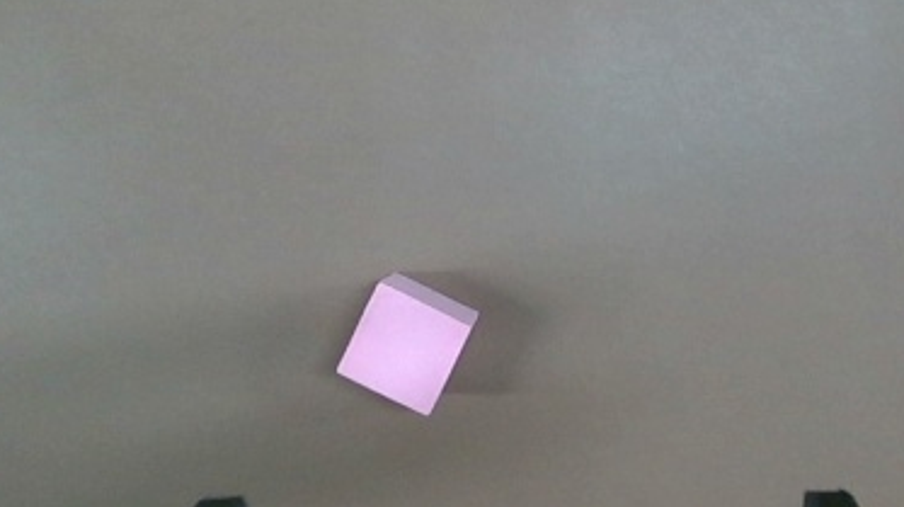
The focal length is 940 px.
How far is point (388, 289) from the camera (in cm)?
56.2
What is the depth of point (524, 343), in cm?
62.3
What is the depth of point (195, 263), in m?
0.61
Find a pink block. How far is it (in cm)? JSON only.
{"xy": [405, 343], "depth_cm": 56.0}
